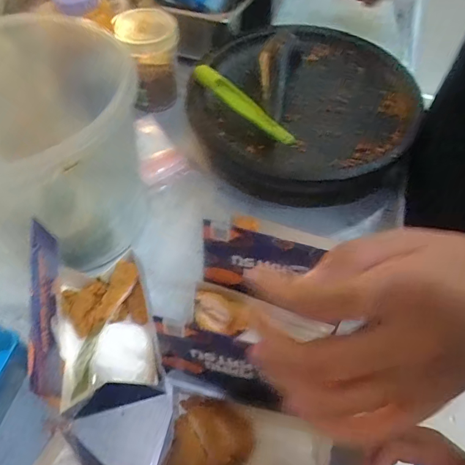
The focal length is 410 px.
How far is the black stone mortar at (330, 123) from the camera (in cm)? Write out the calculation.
Endpoints: (186, 115), (422, 115)
Actual size ≈ 40.2 cm
Size in pixels = 422 - 186 = 236 px
Depth = focal length · actual size / size in pixels = 410 · 40.2 / 236 = 69.8 cm
